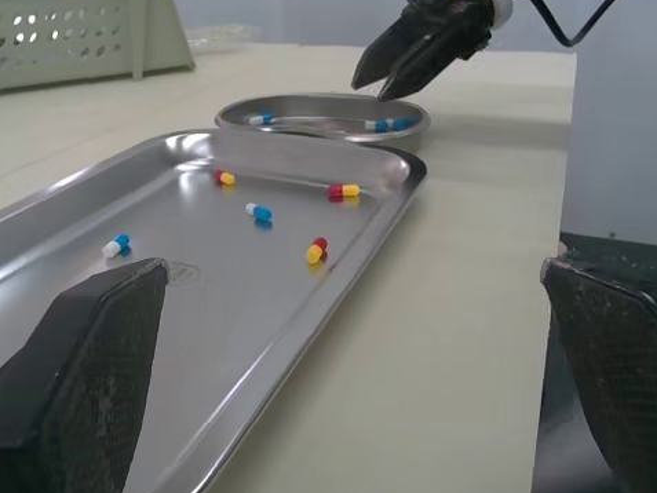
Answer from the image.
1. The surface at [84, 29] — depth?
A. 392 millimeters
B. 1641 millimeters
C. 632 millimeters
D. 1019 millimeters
C
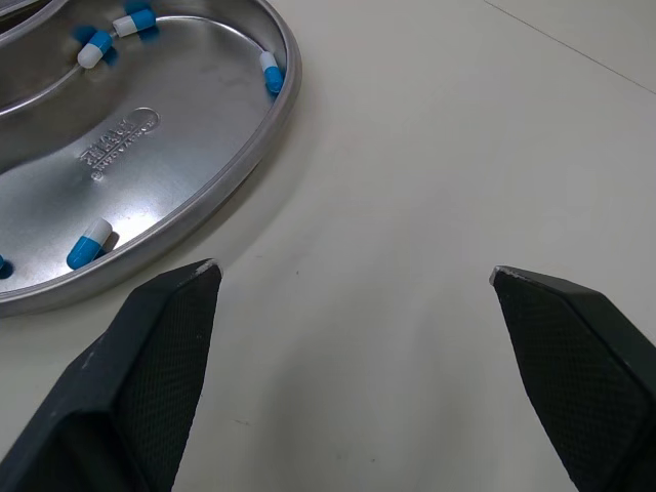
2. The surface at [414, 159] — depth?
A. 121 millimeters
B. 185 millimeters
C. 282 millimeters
B
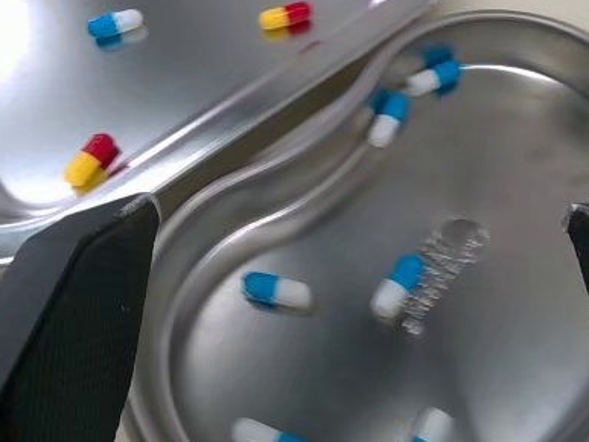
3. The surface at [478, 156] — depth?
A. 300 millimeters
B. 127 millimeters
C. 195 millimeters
C
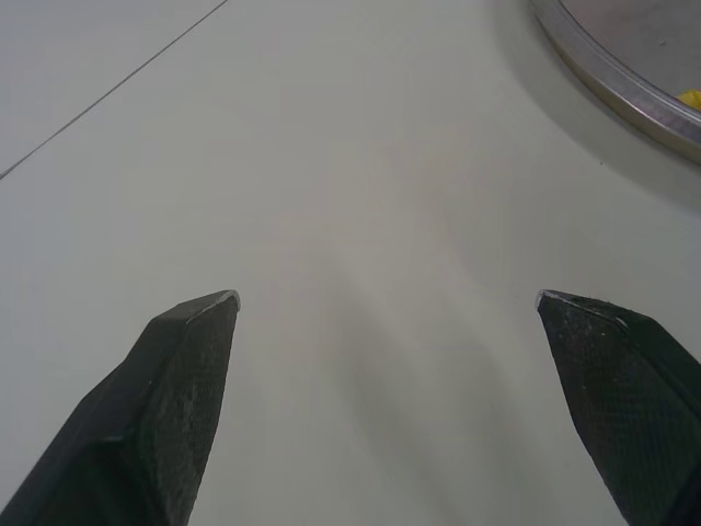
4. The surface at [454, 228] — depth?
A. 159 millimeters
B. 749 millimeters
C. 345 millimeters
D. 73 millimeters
A
